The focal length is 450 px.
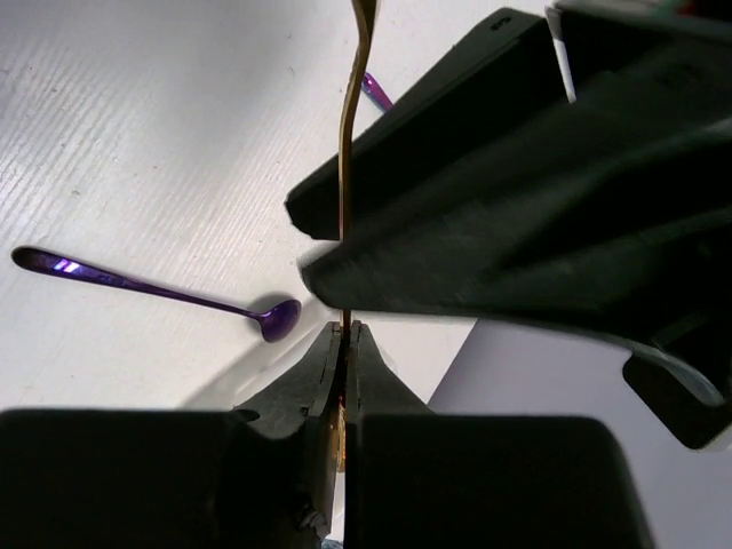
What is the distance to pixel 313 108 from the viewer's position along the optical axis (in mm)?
306

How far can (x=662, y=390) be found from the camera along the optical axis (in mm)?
173

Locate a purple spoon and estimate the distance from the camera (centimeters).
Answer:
(172, 292), 28.4 centimeters

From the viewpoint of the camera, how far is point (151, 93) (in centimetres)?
22.9

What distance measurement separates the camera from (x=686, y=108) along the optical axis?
0.066 meters

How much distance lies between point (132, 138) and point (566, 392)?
60.2 cm

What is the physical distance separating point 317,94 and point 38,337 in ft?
0.731

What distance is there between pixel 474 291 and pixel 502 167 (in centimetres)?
2.3

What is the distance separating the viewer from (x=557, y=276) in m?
0.087

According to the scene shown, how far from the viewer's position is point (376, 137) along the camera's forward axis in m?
0.115

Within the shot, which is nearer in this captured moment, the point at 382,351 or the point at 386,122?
the point at 386,122

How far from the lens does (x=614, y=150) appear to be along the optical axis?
6.8 cm

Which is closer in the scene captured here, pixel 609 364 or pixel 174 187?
pixel 174 187

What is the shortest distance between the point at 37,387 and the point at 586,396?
607 mm

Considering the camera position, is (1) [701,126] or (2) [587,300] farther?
(2) [587,300]

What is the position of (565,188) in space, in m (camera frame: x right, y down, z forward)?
(0.032, -0.015, 0.071)

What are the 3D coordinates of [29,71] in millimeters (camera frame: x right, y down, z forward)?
(-145, -90, 191)

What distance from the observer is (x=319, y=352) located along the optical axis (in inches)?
4.40
